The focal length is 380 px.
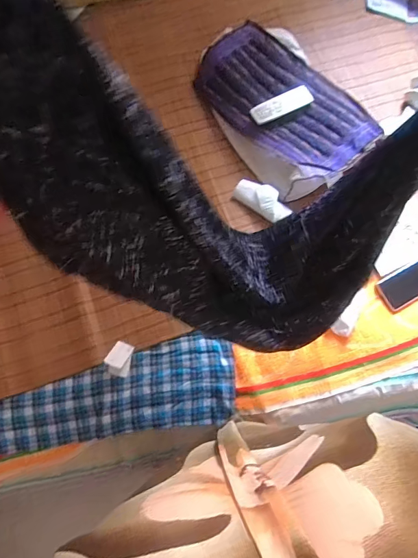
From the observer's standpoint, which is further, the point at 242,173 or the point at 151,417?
the point at 242,173

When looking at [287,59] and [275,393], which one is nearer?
[275,393]

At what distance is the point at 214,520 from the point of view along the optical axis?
22.8cm

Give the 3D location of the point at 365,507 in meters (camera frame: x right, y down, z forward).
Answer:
(0.080, 0.117, 0.196)

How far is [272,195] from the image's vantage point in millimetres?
962

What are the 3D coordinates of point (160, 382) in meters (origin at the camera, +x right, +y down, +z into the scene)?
(-0.108, 0.232, 0.853)

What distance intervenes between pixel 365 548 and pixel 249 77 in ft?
3.680

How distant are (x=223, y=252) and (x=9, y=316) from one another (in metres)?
0.757

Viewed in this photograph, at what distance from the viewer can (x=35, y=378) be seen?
0.859 meters

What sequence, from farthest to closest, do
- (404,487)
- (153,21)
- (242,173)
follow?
(153,21), (242,173), (404,487)

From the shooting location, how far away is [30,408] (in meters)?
0.842

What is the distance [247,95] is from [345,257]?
31.08 inches

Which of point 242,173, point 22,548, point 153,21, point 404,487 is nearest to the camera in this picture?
point 404,487

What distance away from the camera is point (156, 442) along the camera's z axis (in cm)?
88.3

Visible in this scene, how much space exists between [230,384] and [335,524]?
0.672 m

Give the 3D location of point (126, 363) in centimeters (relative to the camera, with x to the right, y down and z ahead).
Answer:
(-18.5, 19.0, 85.8)

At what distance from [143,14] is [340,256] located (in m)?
1.208

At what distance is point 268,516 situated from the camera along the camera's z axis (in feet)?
0.720

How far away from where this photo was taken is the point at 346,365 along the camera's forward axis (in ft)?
2.926

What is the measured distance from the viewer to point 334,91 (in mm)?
1066

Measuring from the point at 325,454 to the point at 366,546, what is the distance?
0.217ft

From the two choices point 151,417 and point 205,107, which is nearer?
point 151,417

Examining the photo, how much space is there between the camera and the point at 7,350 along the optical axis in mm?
881
